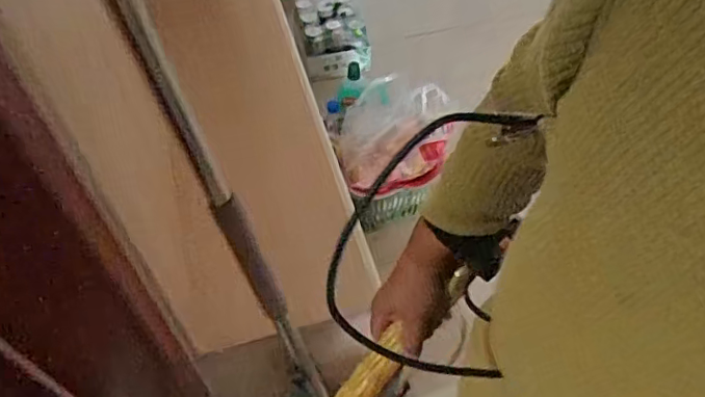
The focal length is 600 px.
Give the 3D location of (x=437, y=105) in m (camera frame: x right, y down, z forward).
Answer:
(0.205, -0.225, 1.449)

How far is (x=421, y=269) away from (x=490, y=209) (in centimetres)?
12.1

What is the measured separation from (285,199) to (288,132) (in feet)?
0.864

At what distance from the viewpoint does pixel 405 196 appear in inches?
56.84

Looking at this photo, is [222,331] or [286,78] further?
[286,78]

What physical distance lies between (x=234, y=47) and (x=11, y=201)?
1019mm

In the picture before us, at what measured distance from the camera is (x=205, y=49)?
1547 mm

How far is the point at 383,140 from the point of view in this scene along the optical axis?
1397mm

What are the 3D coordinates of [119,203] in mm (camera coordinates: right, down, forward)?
(-301, 6, 771)

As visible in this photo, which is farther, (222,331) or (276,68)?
(276,68)

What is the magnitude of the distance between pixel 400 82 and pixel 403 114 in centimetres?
8.9

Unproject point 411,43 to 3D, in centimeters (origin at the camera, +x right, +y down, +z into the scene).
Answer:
(19.1, -50.4, 194.1)

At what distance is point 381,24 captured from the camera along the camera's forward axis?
184.2cm

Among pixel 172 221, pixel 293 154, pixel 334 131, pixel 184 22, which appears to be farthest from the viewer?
pixel 293 154

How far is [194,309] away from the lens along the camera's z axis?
2.889 feet

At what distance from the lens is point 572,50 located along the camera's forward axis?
0.879 ft

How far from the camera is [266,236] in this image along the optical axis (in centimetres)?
211.0

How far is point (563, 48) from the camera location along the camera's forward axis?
26.9 cm

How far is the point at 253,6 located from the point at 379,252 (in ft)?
2.278

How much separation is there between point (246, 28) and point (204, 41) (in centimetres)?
12.0

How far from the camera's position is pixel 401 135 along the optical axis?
140.6 cm

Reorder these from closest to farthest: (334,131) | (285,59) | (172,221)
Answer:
(172,221), (334,131), (285,59)

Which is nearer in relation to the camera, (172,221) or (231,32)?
(172,221)
